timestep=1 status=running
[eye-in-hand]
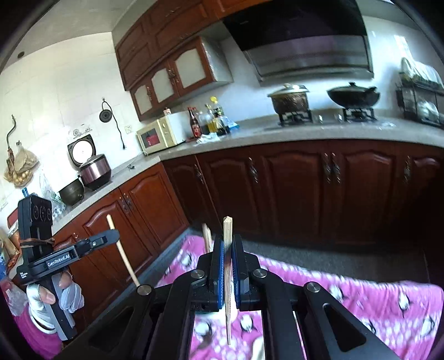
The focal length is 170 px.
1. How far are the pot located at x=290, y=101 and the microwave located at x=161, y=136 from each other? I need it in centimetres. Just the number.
112.4
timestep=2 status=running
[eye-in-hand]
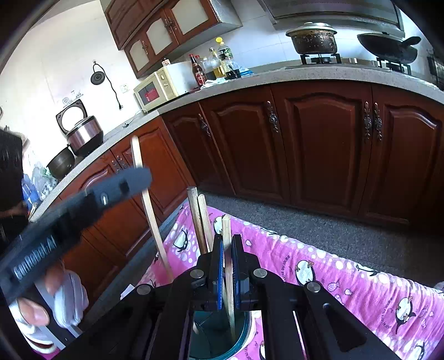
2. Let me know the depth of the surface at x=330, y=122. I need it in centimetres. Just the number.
51.6
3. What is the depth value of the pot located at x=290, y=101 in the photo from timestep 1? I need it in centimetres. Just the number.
76.4
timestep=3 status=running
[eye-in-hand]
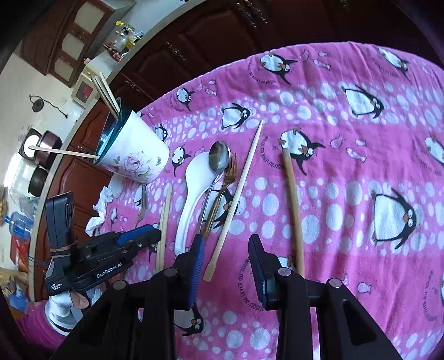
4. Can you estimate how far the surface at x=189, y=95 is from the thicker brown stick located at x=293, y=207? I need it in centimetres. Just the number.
28.4
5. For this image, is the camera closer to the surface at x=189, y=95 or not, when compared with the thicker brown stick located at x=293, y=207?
No
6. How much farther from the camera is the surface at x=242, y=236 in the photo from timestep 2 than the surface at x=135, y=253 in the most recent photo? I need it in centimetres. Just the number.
13.2
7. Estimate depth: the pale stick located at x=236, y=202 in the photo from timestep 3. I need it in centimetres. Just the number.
18.3
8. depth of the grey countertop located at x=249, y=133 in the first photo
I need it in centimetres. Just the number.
88.0
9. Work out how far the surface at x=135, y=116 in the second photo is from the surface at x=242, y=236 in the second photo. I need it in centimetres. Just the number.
155.0
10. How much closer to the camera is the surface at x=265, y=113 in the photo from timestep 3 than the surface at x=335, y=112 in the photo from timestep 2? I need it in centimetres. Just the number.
26.2
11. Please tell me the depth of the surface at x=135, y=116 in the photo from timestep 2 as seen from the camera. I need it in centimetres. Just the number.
131.0
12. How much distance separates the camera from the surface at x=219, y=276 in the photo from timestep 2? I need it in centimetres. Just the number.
8.0
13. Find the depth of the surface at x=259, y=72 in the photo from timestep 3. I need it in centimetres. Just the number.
20.3
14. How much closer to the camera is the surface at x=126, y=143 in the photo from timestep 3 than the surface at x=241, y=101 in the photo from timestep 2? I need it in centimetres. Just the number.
44.9
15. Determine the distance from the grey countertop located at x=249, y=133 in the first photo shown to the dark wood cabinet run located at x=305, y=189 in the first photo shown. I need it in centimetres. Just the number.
41.9
